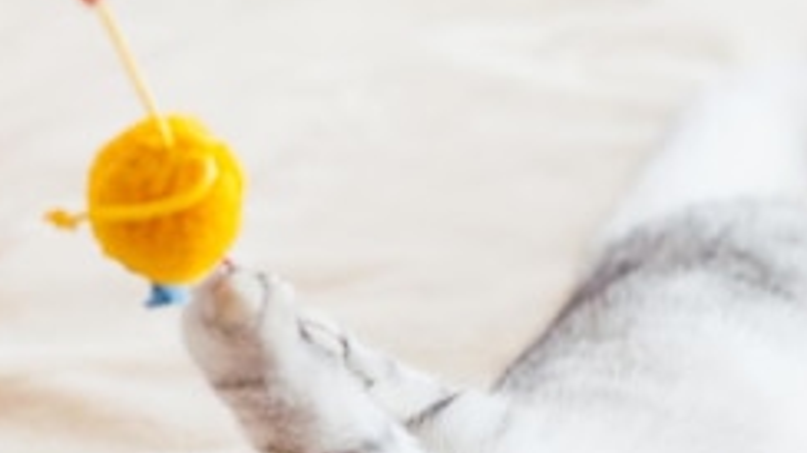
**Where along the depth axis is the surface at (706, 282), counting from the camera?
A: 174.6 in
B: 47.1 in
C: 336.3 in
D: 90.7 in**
B

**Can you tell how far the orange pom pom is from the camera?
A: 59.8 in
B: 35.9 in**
B

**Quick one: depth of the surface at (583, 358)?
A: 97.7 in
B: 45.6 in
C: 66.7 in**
B

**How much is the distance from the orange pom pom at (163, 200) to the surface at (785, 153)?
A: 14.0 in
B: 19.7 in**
B

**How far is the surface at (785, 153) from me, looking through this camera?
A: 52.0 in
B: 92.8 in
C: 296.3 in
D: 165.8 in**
A

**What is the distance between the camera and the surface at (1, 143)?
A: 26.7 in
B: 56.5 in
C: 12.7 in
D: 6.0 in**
B

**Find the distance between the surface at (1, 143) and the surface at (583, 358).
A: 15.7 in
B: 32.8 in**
A

